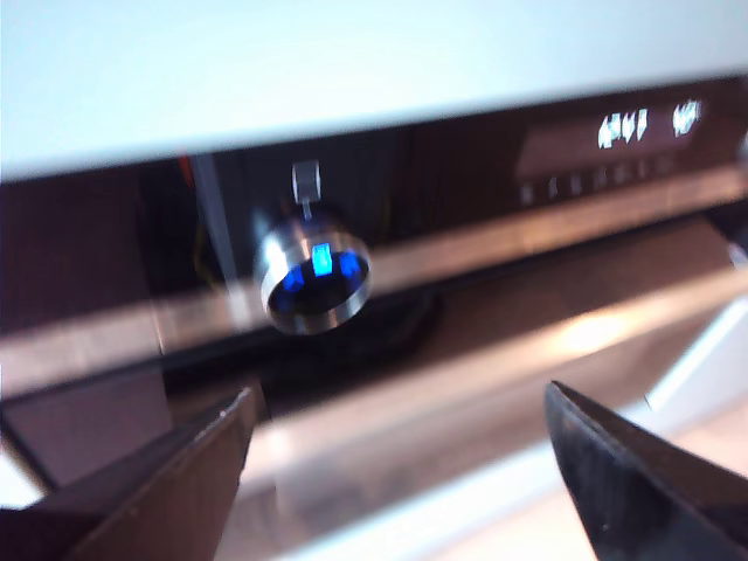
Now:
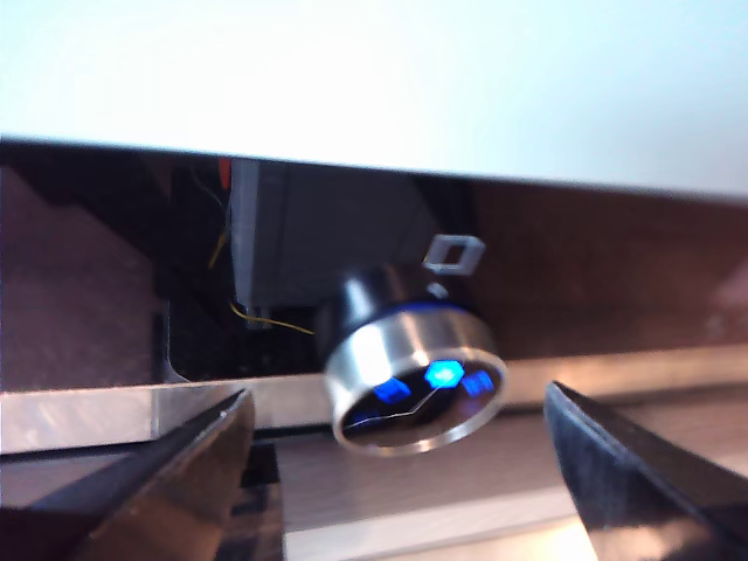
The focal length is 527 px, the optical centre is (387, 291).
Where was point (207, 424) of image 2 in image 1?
on the gripper
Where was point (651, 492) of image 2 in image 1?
on the gripper
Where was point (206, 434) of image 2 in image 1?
on the gripper
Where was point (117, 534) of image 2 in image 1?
on the gripper
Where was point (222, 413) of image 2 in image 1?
on the gripper
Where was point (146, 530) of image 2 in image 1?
on the gripper
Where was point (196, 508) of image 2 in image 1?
on the gripper
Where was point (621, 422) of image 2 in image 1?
on the gripper
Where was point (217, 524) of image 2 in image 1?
on the gripper
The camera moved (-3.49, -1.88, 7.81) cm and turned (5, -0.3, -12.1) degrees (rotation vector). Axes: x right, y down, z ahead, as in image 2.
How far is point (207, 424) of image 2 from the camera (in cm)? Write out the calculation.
Same point in image 1: it moves with the camera, so can't triangulate
Depth by eye: about 11.0 cm
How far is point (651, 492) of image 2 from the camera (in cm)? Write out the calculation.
Same point in image 1: it moves with the camera, so can't triangulate
Depth by eye: about 9.2 cm
